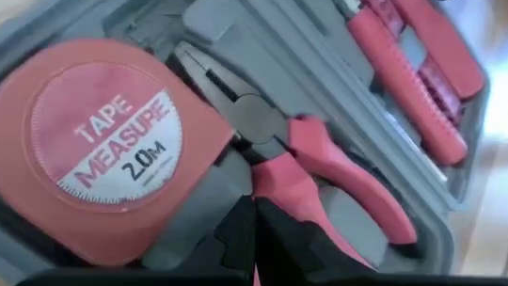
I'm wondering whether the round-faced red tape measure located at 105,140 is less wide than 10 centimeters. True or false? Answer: True.
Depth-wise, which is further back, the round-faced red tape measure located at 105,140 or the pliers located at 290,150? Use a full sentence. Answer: When the round-faced red tape measure located at 105,140 and the pliers located at 290,150 are compared by camera distance, the farther is the pliers.
